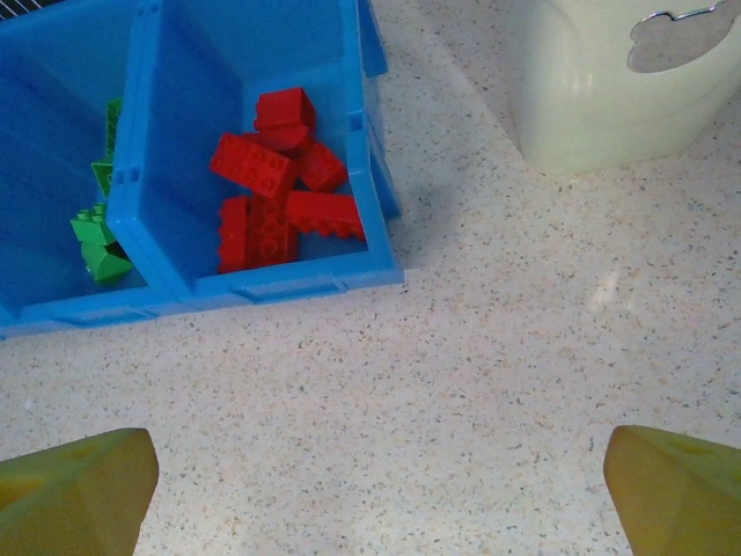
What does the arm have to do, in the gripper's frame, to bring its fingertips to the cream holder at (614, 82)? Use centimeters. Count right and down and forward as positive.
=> 12.2, -6.2, 18.4
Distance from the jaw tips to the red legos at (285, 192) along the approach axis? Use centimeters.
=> 26.2
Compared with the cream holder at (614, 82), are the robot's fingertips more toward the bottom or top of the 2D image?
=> bottom
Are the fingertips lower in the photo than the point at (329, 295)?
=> yes
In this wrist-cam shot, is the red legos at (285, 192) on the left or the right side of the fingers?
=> left
